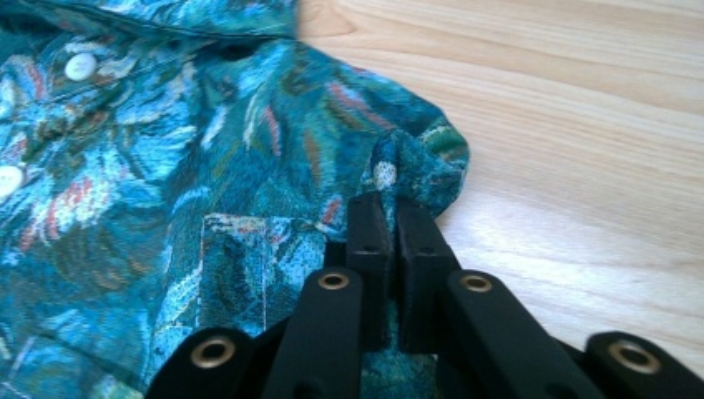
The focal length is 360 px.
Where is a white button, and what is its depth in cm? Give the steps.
Pixel: (82, 65)
Edge pixels: (69, 78), (92, 55)
Size in pixels = sqrt((92 - 69)**2 + (78 - 55)**2) = 33 px
Physical size ~ 1.3 cm
Distance = focal length * physical size / size in pixels = 360 * 1.3 / 33 = 14.2 cm
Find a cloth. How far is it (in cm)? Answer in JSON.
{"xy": [196, 157], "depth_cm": 13.2}
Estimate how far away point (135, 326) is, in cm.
10.8
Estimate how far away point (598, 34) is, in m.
0.141
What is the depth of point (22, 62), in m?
0.156
